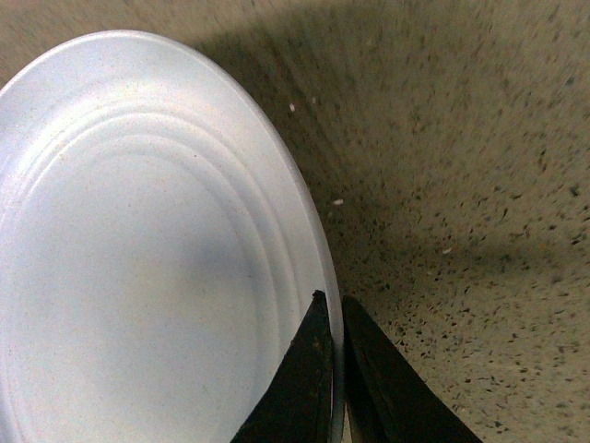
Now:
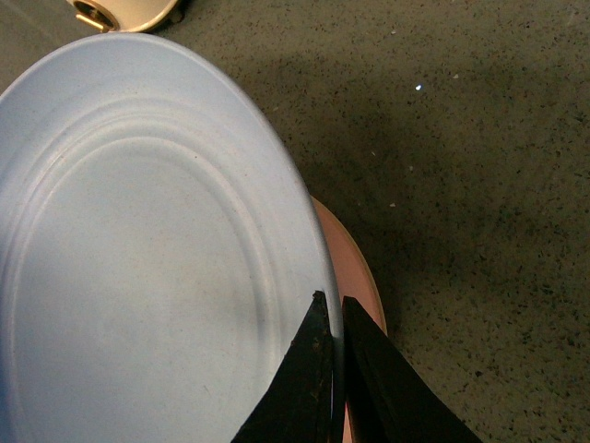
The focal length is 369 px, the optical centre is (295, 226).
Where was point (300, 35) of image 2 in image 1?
out of view
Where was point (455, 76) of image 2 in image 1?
out of view
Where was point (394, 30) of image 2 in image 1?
out of view
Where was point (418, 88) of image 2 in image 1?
out of view
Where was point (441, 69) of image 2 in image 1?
out of view
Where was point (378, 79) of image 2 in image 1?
out of view
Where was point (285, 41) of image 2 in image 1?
out of view
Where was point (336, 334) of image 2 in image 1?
on the gripper
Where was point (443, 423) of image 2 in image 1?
on the gripper
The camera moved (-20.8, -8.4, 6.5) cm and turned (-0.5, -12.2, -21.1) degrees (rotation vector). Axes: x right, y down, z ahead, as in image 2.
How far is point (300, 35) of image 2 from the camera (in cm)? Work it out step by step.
Match in image 1: out of view, so can't triangulate
Depth by eye ≈ 28.6 cm
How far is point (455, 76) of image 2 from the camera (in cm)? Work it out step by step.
Match in image 1: out of view, so can't triangulate
Depth by eye ≈ 22.5 cm
